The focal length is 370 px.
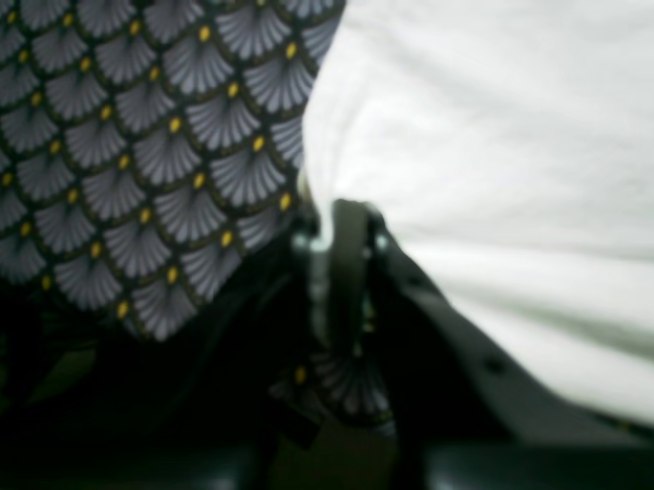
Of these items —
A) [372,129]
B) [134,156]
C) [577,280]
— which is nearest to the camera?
[577,280]

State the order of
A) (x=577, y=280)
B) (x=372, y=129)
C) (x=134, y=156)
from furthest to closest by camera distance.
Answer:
1. (x=134, y=156)
2. (x=372, y=129)
3. (x=577, y=280)

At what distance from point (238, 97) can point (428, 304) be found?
4.73 inches

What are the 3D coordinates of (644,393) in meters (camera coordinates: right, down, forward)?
(0.092, 0.043, 0.105)

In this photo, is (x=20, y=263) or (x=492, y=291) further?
(x=20, y=263)

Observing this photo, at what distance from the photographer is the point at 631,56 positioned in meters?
0.119

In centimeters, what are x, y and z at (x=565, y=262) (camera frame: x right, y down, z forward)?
(7.5, 0.5, 11.5)

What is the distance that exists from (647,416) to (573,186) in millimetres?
71

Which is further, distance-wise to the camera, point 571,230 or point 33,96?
point 33,96

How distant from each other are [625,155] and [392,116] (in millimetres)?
75

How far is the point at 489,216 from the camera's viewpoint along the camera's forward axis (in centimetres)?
12.1

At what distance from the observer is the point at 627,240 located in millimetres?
113

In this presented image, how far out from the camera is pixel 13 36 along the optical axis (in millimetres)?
188

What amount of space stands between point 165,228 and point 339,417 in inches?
4.00

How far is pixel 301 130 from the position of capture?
0.476 ft

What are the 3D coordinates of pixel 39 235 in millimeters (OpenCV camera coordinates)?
(-132, -5, 169)

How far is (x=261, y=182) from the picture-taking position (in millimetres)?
146

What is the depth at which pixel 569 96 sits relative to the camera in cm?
12.2

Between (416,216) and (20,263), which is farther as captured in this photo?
(20,263)

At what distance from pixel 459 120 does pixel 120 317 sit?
153 mm

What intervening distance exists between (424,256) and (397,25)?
0.087 meters

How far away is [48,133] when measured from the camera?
0.175 metres

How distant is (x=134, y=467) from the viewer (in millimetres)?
38
